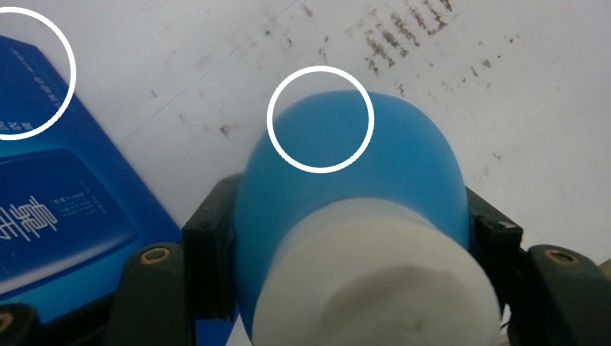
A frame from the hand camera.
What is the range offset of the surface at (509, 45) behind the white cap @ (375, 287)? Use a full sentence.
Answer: The difference in camera distance, the surface at (509, 45) minus the white cap @ (375, 287), is 17.0 cm.
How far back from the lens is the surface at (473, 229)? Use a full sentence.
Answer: From where the picture was taken, the surface at (473, 229) is about 8.6 cm away.
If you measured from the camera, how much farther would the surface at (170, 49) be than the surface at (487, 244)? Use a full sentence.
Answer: From the camera, the surface at (170, 49) is more distant than the surface at (487, 244) by 14.7 cm.
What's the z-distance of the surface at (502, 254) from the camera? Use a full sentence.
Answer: The z-distance from the camera to the surface at (502, 254) is 7.6 cm.
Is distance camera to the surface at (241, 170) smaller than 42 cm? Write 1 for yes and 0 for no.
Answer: 1
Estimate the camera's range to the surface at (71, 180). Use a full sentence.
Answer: The surface at (71, 180) has a depth from the camera of 17.3 cm.
